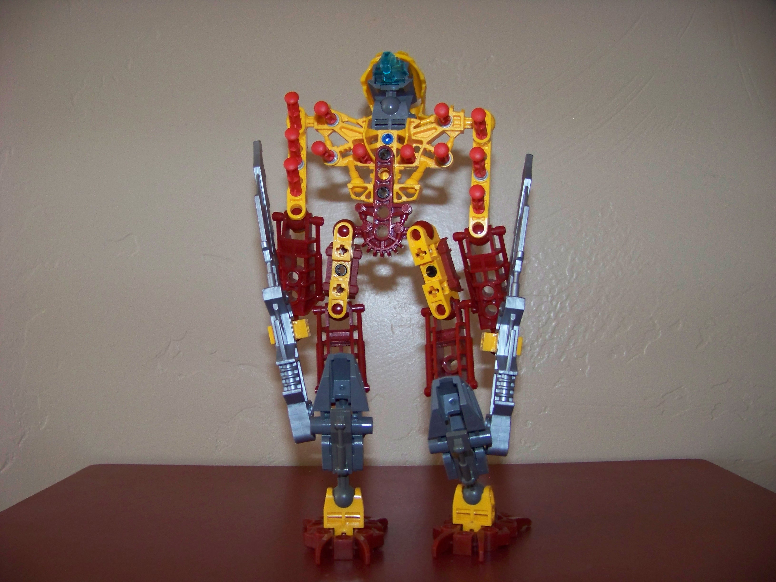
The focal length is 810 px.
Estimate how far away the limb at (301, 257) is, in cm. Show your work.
Edge pixels: (286, 211), (299, 316)
Real span ≈ 4.4 cm
Span in pixels = √((299 - 286)² + (316 - 211)²) = 106 px
Depth = focal length · real span / span in pixels = 810 · 4.4 / 106 = 33.6 cm
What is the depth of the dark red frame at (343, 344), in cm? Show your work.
Edge pixels: (362, 303), (365, 391)
Real span ≈ 3.7 cm
Span in pixels = √((365 - 362)² + (391 - 303)²) = 88 px
Depth = focal length · real span / span in pixels = 810 · 3.7 / 88 = 34.1 cm
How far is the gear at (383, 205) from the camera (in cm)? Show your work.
Edge pixels: (377, 148), (397, 251)
Real span ≈ 4.4 cm
Span in pixels = √((397 - 377)² + (251 - 148)²) = 105 px
Depth = focal length · real span / span in pixels = 810 · 4.4 / 105 = 33.9 cm
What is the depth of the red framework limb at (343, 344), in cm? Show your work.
Edge pixels: (362, 303), (365, 391)
Real span ≈ 3.6 cm
Span in pixels = √((365 - 362)² + (391 - 303)²) = 88 px
Depth = focal length · real span / span in pixels = 810 · 3.6 / 88 = 33.1 cm
